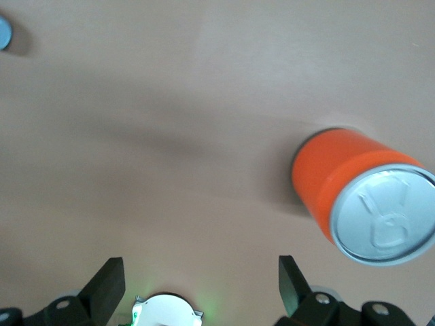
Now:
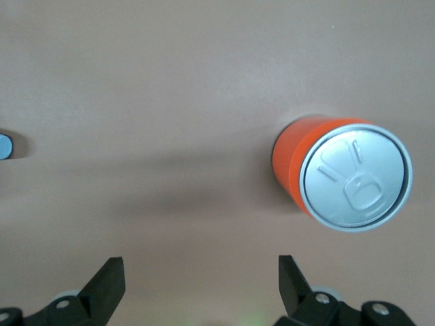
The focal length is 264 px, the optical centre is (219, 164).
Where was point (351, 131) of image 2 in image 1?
[409, 172]
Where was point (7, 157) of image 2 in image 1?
[2, 49]
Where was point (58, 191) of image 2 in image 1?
[54, 110]
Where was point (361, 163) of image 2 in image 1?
[402, 205]
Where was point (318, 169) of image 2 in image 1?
[359, 196]
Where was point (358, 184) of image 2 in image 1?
[389, 223]
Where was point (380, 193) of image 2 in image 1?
[404, 237]
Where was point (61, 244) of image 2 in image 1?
[40, 166]
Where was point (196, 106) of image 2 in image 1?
[241, 73]
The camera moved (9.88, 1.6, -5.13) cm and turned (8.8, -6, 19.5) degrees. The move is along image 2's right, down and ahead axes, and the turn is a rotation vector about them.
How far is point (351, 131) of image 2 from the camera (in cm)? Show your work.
In image 1: (409, 172)
Lens distortion: small
Without the rotation = (409, 172) rotated by (-8.8, 6, -19.5) degrees = (451, 140)
Shift in x = 451 - 351 = 100 px
Pixels from centre = 451 - 219 = 232 px
Depth = (focal length · move right - pixels from centre · move ahead) / shift = (264 · 9.88 - 232 · (-5.13)) / 100 = (2608.32 - (-1190.16)) / 100 = 3798.48 / 100 = 38.0 cm
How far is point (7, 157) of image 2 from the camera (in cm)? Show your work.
In image 1: (2, 49)
Lens distortion: small
Without the rotation = (2, 49) rotated by (-8.8, 6, -19.5) degrees = (34, 165)
Shift in x = 34 - 7 = 27 px
Pixels from centre = 34 - 219 = -185 px
Depth = (focal length · move right - pixels from centre · move ahead) / shift = (264 · 9.88 - (-185) · (-5.13)) / 27 = (2608.32 - 949.05) / 27 = 1659.27 / 27 = 61.5 cm
